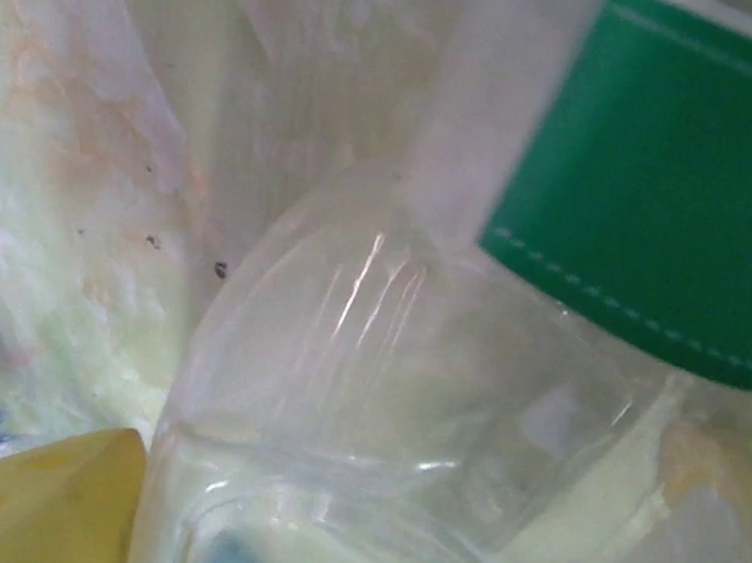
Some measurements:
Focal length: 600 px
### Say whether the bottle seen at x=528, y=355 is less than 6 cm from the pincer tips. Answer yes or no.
yes

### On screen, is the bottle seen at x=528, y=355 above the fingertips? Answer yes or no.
yes

